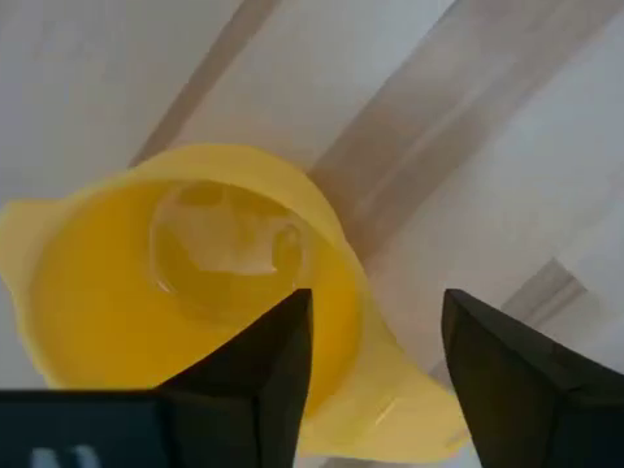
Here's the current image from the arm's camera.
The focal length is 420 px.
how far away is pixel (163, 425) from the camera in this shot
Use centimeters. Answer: 3.4 cm.
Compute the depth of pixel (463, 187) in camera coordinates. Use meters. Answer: 0.137 m.
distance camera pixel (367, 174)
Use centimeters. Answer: 13.6 cm.
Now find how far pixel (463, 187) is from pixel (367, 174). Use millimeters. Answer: 33 mm.
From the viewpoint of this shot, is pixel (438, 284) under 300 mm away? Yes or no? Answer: Yes.
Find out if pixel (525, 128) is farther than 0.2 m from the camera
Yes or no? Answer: No.
